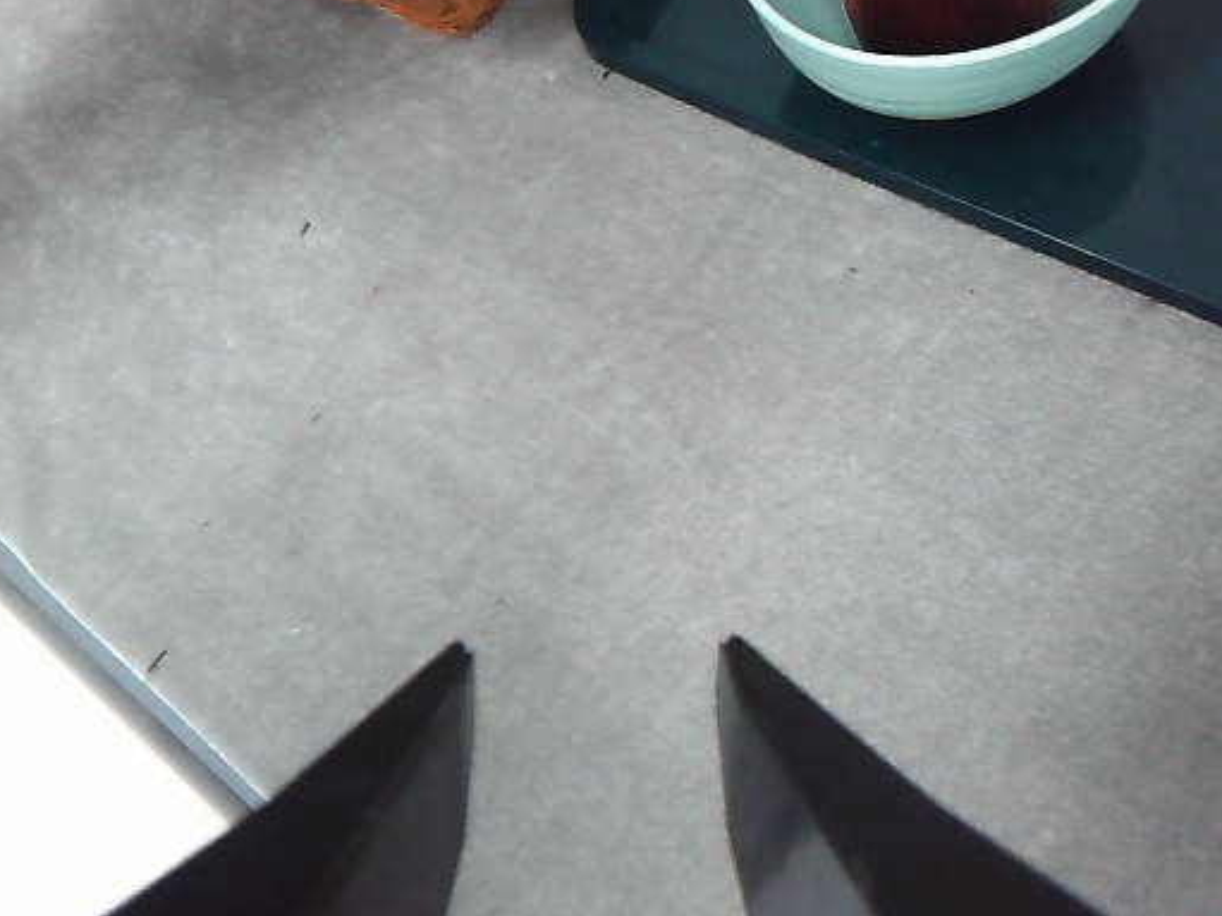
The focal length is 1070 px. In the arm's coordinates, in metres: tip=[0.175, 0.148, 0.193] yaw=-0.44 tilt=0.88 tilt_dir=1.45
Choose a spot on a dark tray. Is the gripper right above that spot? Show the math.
Dark tray: at (1170, 171)
Spot straight below the gripper: (828, 824)
Gap right in the image ≈ 0.110 m
Gap up in the image ≈ 0.168 m
Image right, in the arm's axes = (cos(yaw), sin(yaw)) = (cos(-0.44), sin(-0.44)) = (0.905, -0.426)
Image up, in the arm's axes = (-sin(yaw), cos(yaw)) = (0.426, 0.905)
Move = gap right × image right + gap up × image up = 0.110 × (0.905, -0.426) + 0.168 × (0.426, 0.905) = (0.171, 0.105) m
New position = tip + move = (0.175, 0.148) + (0.171, 0.105) = (0.346, 0.253) m
Distance to move = √(0.171² + 0.105²) = 0.201 m
Lined up (within 0.02 m)? 0.201 ≥ 0.02, so no
